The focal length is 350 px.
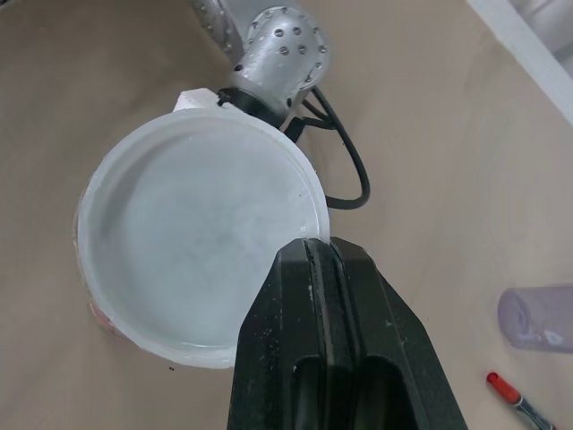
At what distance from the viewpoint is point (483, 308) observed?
0.37 m

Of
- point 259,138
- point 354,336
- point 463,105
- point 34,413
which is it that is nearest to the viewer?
point 354,336

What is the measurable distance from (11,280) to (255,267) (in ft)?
0.55

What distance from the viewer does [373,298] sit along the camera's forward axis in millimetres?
66

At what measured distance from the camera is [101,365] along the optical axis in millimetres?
203

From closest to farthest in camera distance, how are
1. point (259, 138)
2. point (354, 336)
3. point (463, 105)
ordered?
point (354, 336), point (259, 138), point (463, 105)

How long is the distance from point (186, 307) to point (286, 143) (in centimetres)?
5.5

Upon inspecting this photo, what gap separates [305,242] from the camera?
0.09 metres

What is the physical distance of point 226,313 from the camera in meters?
0.10

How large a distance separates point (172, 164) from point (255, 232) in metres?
0.03

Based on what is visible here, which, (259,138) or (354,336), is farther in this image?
(259,138)

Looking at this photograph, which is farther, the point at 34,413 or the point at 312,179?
the point at 34,413

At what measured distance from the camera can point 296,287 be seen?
0.07m

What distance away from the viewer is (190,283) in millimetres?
102

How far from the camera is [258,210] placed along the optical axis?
10.7 centimetres

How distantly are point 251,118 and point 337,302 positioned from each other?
5.6 centimetres

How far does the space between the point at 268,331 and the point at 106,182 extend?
2.30 inches

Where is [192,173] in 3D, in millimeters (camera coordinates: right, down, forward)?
(-28, -12, 101)

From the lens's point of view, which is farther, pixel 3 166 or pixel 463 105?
pixel 463 105

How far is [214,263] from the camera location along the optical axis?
4.13 inches

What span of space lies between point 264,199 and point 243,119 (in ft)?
0.08

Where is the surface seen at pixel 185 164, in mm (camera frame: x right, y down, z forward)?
(-29, -15, 99)

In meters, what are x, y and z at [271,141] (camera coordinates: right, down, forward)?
(-0.005, -0.021, 0.100)
